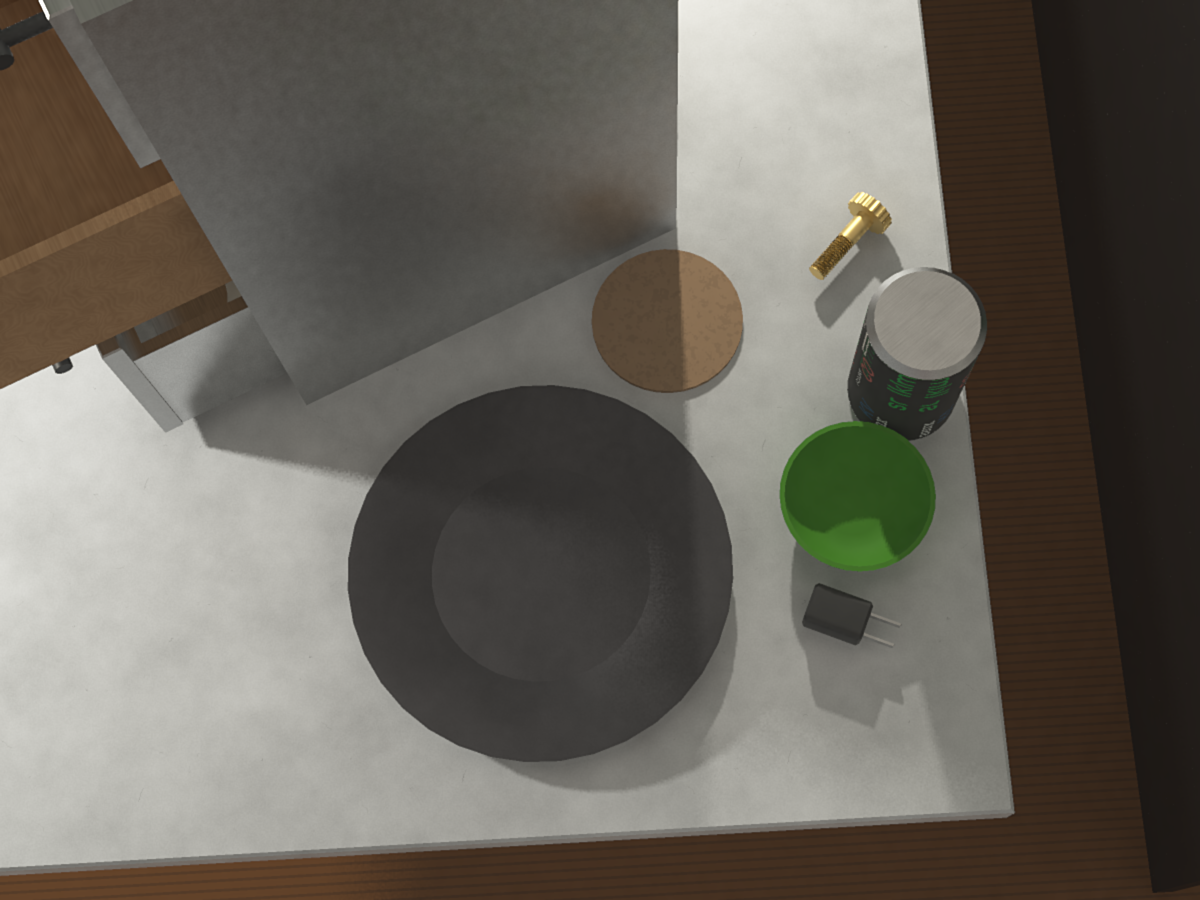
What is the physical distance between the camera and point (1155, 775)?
70.60 inches

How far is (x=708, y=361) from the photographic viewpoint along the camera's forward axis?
114.9 centimetres

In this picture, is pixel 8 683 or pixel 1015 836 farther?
pixel 1015 836

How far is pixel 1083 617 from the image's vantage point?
1.911m

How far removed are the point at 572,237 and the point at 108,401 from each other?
1.004ft

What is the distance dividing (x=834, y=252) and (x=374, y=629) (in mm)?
360

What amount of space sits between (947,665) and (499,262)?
1.153ft

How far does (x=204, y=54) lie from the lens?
30.23 inches

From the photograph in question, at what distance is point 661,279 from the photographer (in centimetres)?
116.6

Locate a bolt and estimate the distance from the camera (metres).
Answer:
(861,222), 1.155 metres

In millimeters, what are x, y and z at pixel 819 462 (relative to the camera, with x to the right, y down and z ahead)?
(131, 7, 1121)

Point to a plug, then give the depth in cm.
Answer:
(841, 615), 108.1 cm

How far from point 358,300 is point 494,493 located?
0.499 feet

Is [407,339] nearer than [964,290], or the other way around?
[964,290]

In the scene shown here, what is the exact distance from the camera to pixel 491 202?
1020mm

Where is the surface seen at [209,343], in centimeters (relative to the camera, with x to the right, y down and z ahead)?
(-22.0, -6.0, 106.0)

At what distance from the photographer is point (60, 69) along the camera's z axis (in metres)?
1.042

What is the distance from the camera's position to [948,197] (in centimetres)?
205.0
